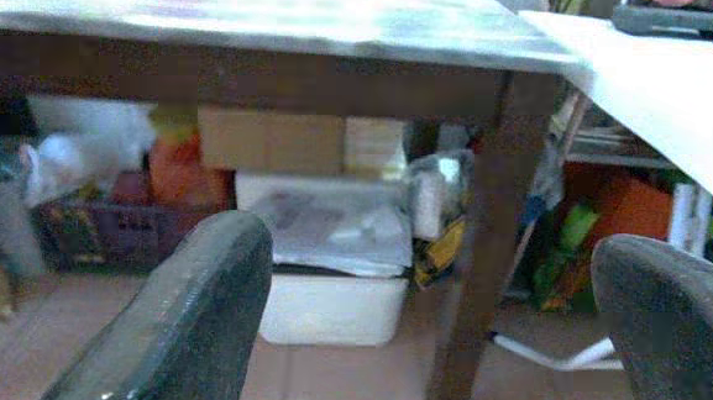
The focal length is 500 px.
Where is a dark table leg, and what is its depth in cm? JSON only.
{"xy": [507, 164], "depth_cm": 63.5}
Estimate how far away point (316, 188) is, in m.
1.097
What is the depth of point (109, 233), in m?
1.157
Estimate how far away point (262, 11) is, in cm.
56.9
